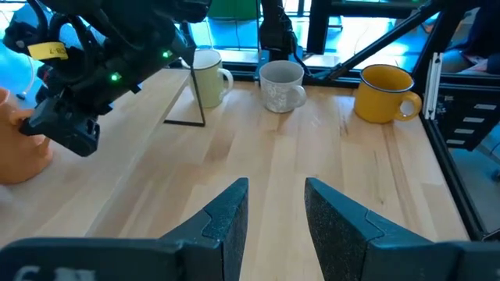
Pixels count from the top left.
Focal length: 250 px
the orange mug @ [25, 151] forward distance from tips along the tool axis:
191 millimeters.
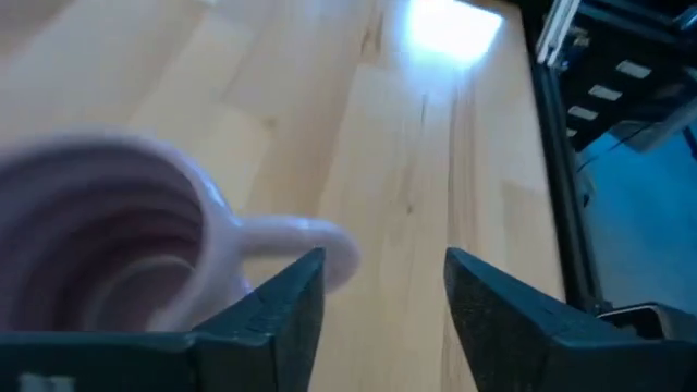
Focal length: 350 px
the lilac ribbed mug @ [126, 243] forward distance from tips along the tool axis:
42 millimeters.
